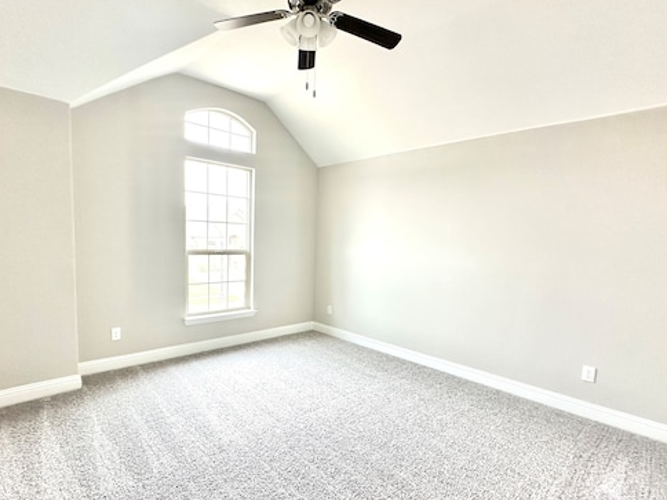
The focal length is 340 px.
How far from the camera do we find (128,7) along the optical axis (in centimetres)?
211

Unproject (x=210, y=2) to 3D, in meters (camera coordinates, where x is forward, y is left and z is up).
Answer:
(2.26, 0.81, 1.58)

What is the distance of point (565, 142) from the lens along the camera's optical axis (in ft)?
9.94

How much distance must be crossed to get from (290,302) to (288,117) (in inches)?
95.1

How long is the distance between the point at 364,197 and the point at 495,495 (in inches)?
131

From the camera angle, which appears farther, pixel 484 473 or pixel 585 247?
pixel 585 247

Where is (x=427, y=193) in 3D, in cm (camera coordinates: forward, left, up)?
(389, -99, 59)

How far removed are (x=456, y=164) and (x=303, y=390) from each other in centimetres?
268

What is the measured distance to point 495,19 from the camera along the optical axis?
253cm

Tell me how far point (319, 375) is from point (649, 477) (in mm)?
2365

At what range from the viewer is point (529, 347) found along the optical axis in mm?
3141

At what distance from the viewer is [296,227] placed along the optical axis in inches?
188

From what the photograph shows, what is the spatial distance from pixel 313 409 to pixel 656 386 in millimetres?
2471

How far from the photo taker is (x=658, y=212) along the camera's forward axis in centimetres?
264

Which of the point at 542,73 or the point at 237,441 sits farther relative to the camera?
the point at 542,73

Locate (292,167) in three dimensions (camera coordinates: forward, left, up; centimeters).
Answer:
(468, 58, 109)

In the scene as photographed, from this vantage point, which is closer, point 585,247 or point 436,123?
point 585,247

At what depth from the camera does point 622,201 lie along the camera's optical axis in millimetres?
2766

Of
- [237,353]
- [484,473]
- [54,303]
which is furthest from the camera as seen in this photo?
[237,353]

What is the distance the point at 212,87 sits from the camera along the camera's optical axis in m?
3.84

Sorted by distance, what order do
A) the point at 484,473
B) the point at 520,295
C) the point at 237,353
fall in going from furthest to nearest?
the point at 237,353 > the point at 520,295 > the point at 484,473

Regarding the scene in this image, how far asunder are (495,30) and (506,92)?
1.84 ft

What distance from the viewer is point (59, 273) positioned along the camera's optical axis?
260cm
